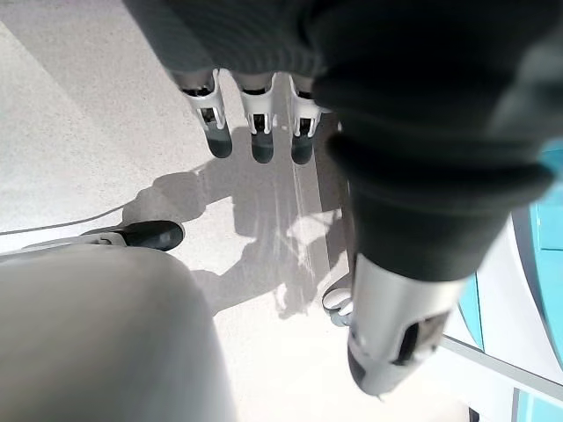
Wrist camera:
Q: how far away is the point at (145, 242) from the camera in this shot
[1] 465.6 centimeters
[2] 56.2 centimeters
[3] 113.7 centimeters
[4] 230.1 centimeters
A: [2]
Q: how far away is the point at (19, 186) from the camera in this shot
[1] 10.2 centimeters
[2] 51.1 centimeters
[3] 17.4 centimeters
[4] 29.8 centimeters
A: [2]
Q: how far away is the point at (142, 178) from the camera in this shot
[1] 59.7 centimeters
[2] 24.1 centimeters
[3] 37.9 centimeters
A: [1]
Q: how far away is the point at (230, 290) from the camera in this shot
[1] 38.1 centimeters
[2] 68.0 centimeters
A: [2]
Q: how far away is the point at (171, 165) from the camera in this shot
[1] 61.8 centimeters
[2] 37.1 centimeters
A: [1]
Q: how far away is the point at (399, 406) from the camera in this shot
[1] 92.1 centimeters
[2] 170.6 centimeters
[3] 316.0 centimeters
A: [1]
